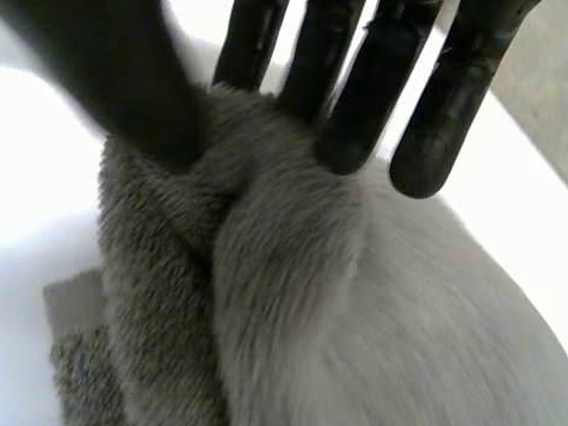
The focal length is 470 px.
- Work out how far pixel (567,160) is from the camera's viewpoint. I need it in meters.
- I'd say 0.667 meters.
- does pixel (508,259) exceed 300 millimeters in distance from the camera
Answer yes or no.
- yes
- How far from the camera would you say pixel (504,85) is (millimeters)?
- It's 751 millimeters away.
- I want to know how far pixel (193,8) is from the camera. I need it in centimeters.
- Pixel (193,8) sits about 51.0 centimeters away.
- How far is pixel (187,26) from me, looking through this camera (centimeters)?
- Around 49.2 centimeters.
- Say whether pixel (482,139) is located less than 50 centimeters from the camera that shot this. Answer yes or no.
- no
